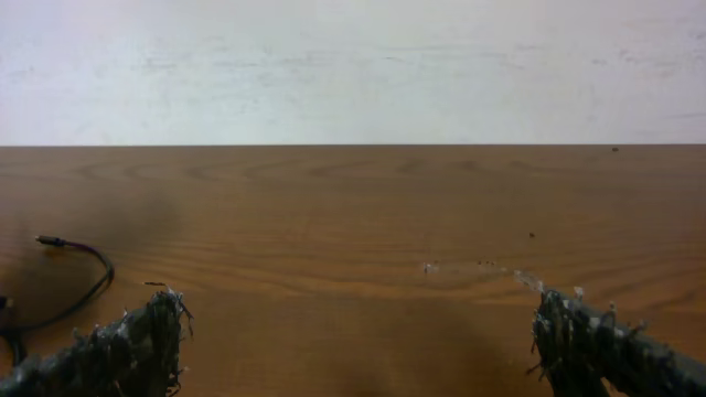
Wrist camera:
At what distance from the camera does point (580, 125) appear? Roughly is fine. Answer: 21 inches
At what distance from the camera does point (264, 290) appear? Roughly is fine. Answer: 13 inches
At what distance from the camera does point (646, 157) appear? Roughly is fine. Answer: 20 inches
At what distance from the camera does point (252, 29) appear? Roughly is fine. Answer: 21 inches
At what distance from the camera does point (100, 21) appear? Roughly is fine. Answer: 22 inches
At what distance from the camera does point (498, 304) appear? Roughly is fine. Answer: 12 inches
